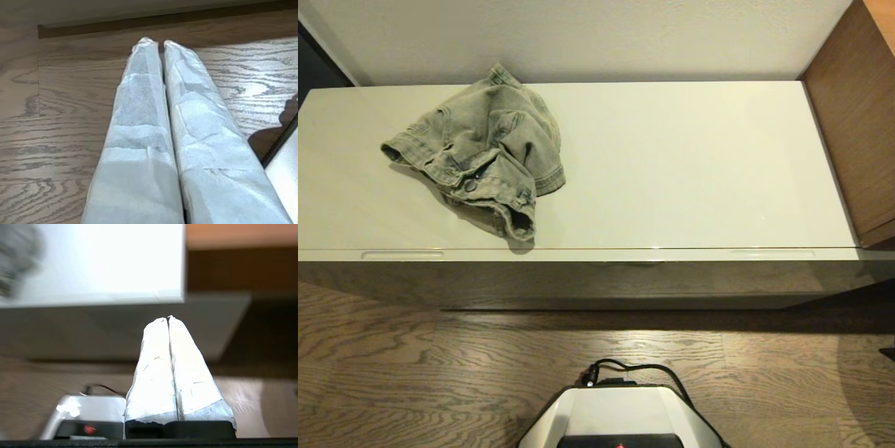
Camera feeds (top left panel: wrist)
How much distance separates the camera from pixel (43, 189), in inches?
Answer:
34.4
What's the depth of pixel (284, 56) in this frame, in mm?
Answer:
881
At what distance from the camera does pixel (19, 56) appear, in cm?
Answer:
90.7
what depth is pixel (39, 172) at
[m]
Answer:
0.877
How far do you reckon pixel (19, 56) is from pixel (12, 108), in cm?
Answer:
11.4
